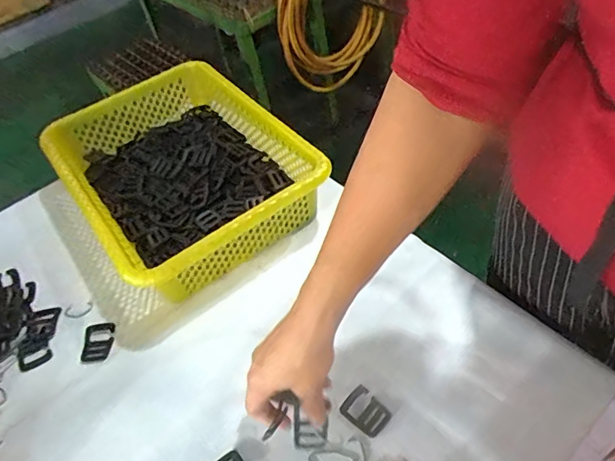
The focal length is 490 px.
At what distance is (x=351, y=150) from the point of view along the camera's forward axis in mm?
2065

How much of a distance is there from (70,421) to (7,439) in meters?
0.058

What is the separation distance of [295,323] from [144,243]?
1.015ft

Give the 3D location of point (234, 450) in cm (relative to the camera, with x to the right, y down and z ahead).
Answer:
(-6.6, 20.1, 45.5)

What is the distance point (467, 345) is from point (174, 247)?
36.0 centimetres

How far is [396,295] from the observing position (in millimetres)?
528

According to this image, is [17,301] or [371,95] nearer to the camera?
[17,301]

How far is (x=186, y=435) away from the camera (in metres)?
0.474

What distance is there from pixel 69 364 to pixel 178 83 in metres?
0.437

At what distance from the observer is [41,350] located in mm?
560

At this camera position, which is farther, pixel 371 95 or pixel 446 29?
pixel 371 95

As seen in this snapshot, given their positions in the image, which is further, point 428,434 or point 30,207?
point 30,207

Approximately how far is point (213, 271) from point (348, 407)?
0.714ft

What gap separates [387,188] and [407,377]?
0.227 meters

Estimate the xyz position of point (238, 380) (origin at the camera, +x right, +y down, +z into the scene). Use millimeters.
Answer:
(-68, 152, 503)

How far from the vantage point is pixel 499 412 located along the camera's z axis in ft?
1.421

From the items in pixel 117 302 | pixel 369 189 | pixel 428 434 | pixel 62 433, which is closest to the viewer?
pixel 369 189

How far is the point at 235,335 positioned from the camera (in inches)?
21.28

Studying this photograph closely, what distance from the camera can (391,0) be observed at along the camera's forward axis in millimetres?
1464

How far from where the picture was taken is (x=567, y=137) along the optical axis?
0.342 m

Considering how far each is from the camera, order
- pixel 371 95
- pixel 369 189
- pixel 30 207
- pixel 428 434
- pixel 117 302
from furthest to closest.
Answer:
1. pixel 371 95
2. pixel 30 207
3. pixel 117 302
4. pixel 428 434
5. pixel 369 189

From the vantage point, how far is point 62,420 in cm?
50.7

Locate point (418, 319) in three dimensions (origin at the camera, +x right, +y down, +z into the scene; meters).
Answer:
(0.118, 0.095, 0.513)
